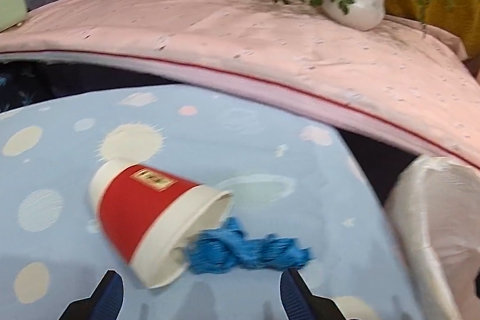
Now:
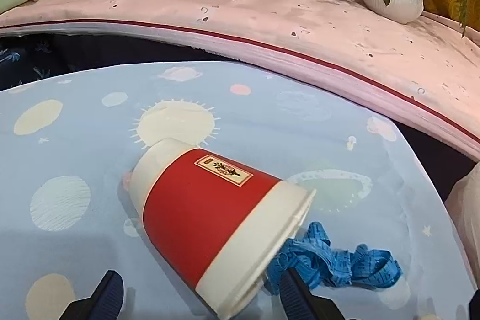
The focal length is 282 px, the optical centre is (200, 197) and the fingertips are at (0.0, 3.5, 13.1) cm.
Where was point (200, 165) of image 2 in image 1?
[134, 177]
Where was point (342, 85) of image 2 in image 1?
[280, 99]
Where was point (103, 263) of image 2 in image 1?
[72, 254]
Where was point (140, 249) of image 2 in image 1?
[99, 242]
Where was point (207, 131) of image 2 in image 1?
[155, 149]
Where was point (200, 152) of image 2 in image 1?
[137, 167]
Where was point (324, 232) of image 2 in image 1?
[237, 224]
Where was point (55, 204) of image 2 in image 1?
[36, 211]
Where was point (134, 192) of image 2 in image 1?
[92, 199]
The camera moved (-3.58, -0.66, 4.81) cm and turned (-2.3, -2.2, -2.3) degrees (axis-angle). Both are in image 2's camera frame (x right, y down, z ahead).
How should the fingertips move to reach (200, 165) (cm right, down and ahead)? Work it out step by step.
Same point in image 1: (134, 177)
Lens distortion: small
Corrected for the turn = (134, 177) rotated by (2.3, 2.2, 2.3) degrees = (146, 163)
Disparity in x = 146 - 200 = -54 px
Pixels from centre = 146 - 200 = -54 px
Depth = (focal length * move right - pixels from centre * move ahead) / disparity = (282 * (-3.58) - (-54) * 4.81) / (-54) = (-1009.56 - (-259.74)) / (-54) = -749.82 / (-54) = 13.9 cm
Right of the camera = (x - centre x) * depth / focal length = (200 - 200) * 13.9 / 282 = 0.0 cm
Down from the camera = (y - centre y) * depth / focal length = (165 - 197) * 13.9 / 282 = -1.6 cm
Offset = (right, down, depth) - fingertips = (0.0, -1.6, 13.9) - (0.0, 3.5, 13.1) = (0.0, -5.1, 0.8) cm
Is that point where the fingertips would close? no
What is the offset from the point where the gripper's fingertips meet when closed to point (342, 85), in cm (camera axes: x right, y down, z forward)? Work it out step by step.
Same point in image 1: (280, 99)
Lens distortion: too large to triangulate
Depth ≈ 24.2 cm
Right of the camera ≈ 14.3 cm
Down from the camera ≈ -11.3 cm
Offset = (right, down, depth) - fingertips = (14.3, -11.3, 24.2) - (0.0, 3.5, 13.1) = (14.3, -14.8, 11.1) cm
Is that point where the fingertips would close? no
